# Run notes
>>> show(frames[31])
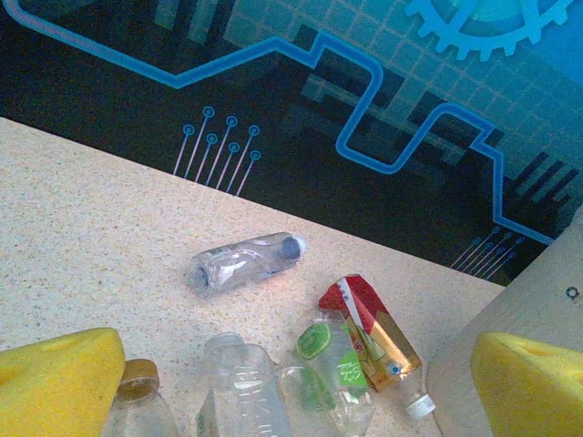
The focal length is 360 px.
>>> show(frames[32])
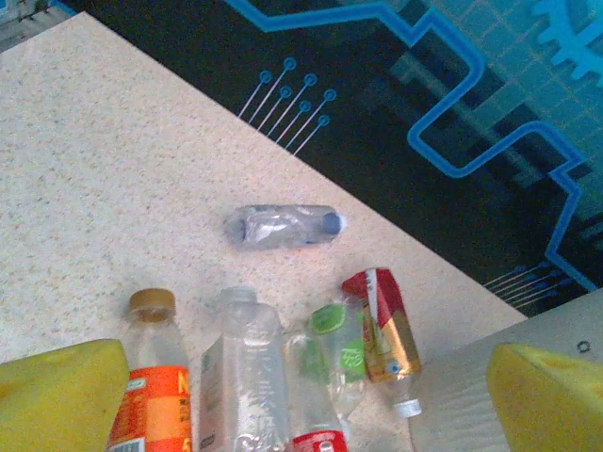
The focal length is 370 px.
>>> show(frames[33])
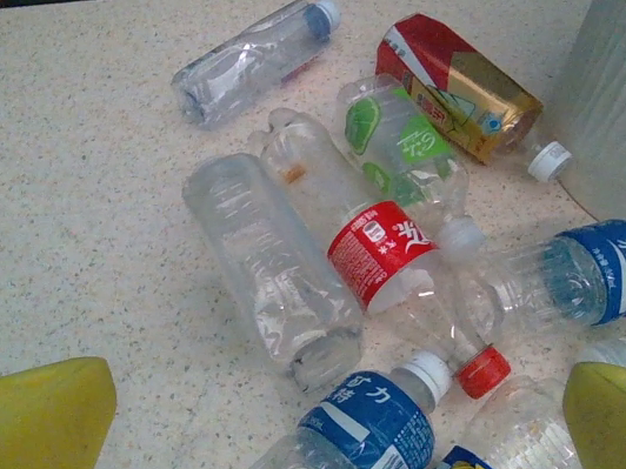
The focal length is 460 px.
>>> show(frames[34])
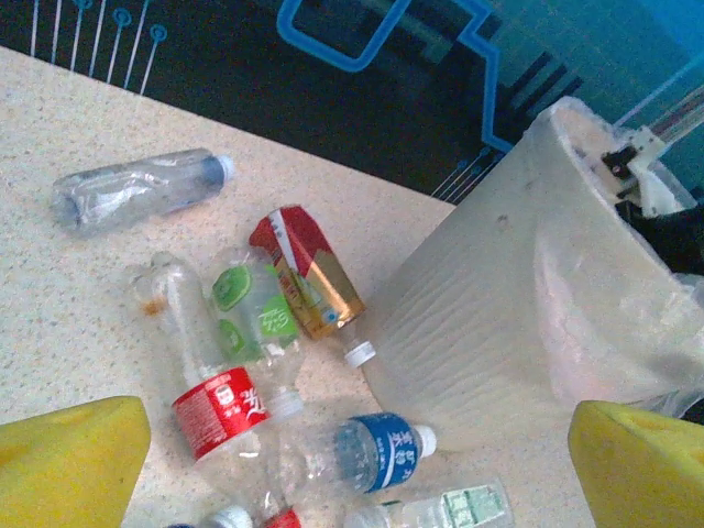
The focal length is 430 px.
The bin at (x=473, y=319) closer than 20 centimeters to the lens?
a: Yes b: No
b
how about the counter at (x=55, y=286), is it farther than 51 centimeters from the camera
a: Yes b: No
b
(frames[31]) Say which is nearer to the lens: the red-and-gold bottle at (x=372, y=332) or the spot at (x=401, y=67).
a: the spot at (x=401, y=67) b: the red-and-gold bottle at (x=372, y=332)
b
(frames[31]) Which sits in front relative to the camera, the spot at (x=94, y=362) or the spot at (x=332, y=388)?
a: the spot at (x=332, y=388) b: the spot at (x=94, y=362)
b
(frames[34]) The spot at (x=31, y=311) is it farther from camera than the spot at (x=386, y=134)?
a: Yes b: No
b
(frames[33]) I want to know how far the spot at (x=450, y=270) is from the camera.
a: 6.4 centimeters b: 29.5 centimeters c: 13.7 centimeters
b
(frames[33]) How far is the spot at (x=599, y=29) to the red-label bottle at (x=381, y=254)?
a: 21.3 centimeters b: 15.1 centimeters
a
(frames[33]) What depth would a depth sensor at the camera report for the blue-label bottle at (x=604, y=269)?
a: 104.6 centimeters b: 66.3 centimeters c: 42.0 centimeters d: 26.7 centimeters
d
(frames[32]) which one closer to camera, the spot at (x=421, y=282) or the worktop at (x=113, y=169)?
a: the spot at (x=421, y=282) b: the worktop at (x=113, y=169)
b
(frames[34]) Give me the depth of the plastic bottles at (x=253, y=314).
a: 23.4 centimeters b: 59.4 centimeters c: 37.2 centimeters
c
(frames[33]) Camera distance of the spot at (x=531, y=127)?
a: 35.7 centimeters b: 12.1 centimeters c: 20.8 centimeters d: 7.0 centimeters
a
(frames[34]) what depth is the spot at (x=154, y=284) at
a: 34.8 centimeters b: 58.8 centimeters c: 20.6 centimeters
a
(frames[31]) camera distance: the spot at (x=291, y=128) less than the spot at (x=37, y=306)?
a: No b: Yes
a
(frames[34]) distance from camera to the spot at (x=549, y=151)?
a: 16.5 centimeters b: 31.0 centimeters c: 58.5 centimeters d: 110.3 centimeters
b
